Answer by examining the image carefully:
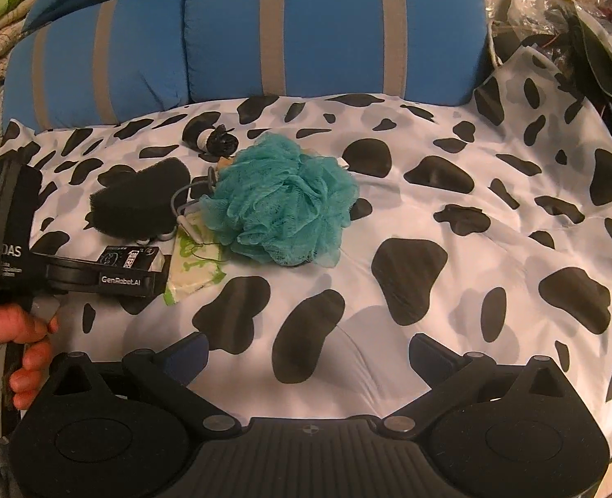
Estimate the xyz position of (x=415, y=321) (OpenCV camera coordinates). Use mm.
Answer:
(88, 58, 234)

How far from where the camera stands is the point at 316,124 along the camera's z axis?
462 millimetres

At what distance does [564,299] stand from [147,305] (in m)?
0.41

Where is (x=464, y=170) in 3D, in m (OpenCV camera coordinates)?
(0.202, -0.102, 0.348)

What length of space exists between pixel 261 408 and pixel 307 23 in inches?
22.55

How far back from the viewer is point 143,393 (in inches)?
2.67

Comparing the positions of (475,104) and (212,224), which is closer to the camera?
(212,224)

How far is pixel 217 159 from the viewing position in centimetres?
42.5

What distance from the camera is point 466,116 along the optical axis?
0.48 m

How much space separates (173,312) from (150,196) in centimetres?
11.7

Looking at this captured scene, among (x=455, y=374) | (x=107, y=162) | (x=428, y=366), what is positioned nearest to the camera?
(x=455, y=374)

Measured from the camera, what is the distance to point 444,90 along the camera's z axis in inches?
19.06

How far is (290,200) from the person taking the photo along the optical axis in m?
0.23

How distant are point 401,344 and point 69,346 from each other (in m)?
0.31

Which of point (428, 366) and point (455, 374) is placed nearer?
point (455, 374)

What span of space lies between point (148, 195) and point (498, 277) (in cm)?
35.2

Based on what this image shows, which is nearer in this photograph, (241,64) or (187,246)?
(187,246)

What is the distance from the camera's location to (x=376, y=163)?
14.85 inches

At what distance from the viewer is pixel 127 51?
0.47 m

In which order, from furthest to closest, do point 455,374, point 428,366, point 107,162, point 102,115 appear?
point 102,115, point 107,162, point 428,366, point 455,374

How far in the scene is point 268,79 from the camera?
0.52 metres

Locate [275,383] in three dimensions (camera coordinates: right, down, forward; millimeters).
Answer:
(-24, 102, 219)

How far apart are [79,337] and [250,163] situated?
9.28 inches
